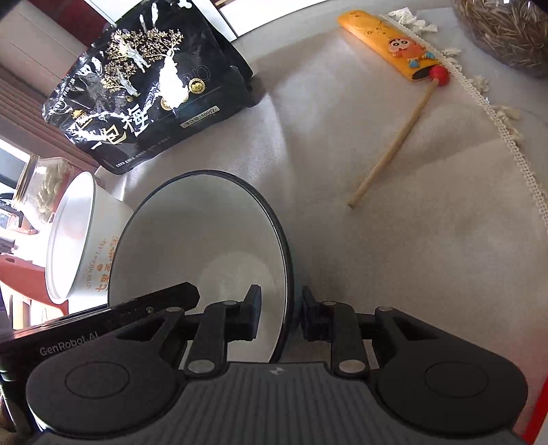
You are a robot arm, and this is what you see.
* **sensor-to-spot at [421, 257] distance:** 14.7 cm
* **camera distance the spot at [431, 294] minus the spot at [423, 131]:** -2.9 cm
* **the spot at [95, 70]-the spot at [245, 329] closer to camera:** the spot at [245, 329]
